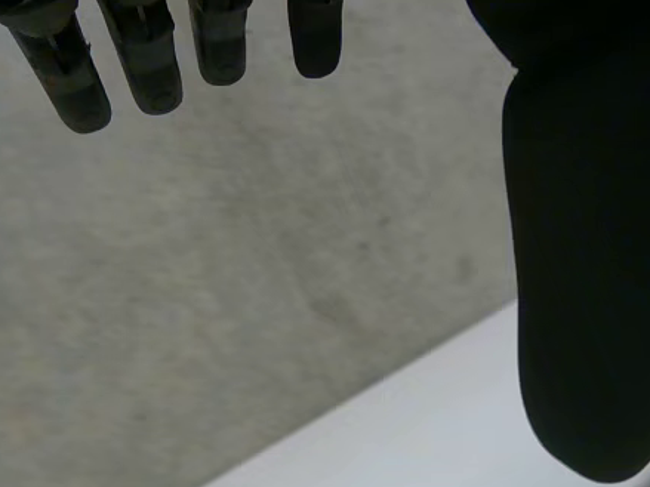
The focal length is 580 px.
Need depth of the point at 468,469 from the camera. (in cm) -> 43.2
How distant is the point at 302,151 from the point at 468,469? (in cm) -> 39.0
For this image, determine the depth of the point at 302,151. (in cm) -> 67.0
